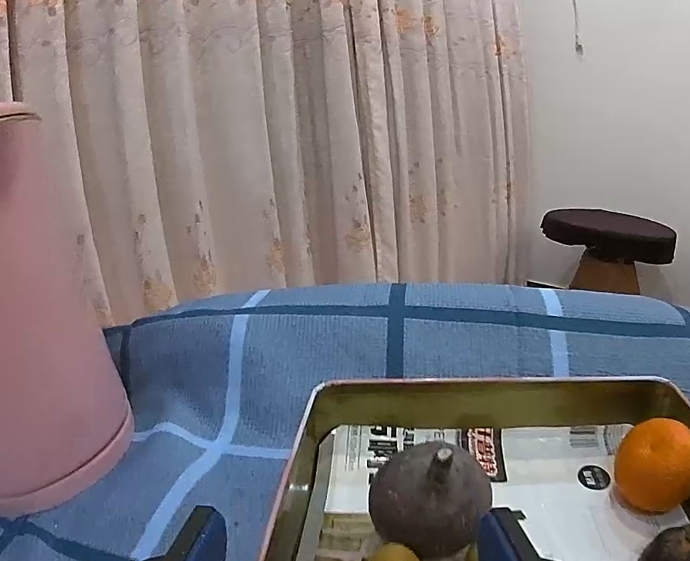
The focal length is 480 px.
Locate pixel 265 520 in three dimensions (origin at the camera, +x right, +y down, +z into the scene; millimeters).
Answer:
(-39, 113, 204)

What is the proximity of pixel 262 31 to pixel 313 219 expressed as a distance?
559 mm

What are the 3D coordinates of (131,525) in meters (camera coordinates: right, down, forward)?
(-0.110, 0.118, 0.200)

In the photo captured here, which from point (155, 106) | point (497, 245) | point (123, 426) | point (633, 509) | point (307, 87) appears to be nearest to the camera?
point (633, 509)

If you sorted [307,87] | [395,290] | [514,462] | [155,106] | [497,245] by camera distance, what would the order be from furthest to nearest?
[497,245] > [307,87] > [155,106] > [395,290] > [514,462]

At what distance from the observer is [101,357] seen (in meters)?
0.274

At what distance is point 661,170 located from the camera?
6.463 ft

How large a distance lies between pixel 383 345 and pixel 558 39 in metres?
2.480

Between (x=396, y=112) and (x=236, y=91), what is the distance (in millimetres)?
598

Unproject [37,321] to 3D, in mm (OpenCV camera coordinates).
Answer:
(-166, 13, 219)

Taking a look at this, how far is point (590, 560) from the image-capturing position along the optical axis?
16.0 centimetres

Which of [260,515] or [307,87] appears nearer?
[260,515]

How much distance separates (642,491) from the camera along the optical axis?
17.3 cm

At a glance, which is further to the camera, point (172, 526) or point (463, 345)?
point (463, 345)

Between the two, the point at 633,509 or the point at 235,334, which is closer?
the point at 633,509

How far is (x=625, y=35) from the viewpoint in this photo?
1.863 m

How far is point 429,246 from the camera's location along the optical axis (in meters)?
1.751

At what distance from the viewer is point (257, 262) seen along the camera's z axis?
1.194 metres

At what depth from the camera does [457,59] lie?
1.822m

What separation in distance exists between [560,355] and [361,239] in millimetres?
1124

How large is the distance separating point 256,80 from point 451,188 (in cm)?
99.3

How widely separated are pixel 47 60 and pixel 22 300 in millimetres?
767

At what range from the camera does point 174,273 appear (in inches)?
40.62
